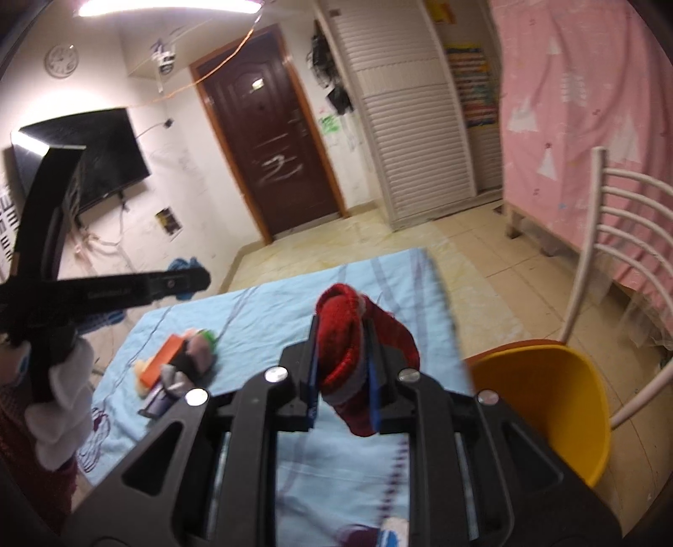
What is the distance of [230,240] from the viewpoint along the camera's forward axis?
8.114 ft

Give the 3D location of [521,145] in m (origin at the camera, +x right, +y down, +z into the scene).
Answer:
(0.955, -0.631, 1.013)

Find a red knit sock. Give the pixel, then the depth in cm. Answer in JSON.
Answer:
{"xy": [343, 336], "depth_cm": 10.2}

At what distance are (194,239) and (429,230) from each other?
1.826m

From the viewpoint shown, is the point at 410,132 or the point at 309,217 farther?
the point at 309,217

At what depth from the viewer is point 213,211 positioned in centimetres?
227.3

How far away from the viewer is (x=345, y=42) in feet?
4.085

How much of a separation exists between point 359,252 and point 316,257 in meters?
0.364

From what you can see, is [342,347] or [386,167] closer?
[342,347]

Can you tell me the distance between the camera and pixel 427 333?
223 millimetres

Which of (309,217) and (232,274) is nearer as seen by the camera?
(232,274)

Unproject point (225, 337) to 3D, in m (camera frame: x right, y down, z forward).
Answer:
(-0.156, 0.097, 0.315)

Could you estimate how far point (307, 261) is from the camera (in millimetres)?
2053

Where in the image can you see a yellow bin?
[547,399]

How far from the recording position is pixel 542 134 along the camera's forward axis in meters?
0.840

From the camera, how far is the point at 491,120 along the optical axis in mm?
1587

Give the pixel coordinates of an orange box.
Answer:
(160, 359)

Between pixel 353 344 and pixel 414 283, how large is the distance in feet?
0.665

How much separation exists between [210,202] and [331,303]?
8.381 ft

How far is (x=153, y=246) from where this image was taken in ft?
4.328
